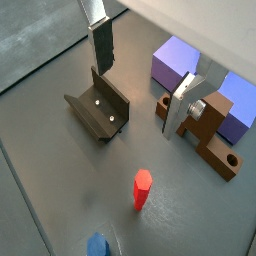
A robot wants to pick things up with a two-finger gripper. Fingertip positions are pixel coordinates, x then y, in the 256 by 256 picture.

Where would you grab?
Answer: [[126, 183], [156, 196]]

